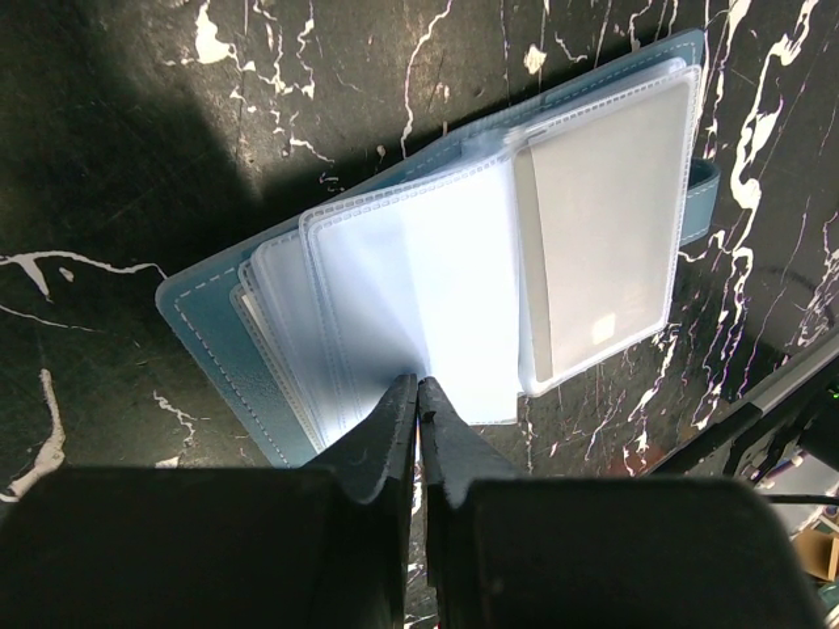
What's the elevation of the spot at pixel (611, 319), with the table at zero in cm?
1.6 centimeters
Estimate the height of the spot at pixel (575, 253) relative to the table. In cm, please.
1.5 centimeters
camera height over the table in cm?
10.6 centimeters
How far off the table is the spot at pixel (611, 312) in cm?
1.7 centimeters
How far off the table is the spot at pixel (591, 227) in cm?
1.6 centimeters
